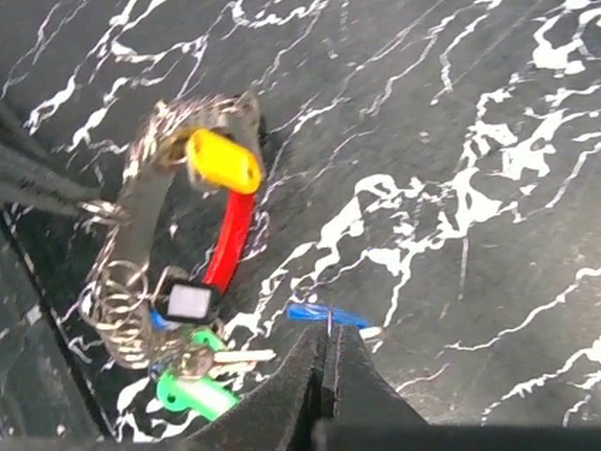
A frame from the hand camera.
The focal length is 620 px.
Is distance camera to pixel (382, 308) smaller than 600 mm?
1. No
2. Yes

2. Yes

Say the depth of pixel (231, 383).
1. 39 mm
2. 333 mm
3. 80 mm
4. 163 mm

2. 333 mm

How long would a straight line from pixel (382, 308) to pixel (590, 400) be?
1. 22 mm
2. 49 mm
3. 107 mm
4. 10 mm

3. 107 mm

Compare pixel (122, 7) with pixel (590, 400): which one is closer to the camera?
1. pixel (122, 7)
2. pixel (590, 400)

2. pixel (590, 400)

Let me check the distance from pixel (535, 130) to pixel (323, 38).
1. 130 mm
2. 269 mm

1. 130 mm

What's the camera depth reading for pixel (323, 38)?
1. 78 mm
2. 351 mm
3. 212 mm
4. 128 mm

2. 351 mm

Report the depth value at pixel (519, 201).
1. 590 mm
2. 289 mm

2. 289 mm

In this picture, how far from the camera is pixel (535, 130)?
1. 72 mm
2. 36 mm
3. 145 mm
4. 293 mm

4. 293 mm

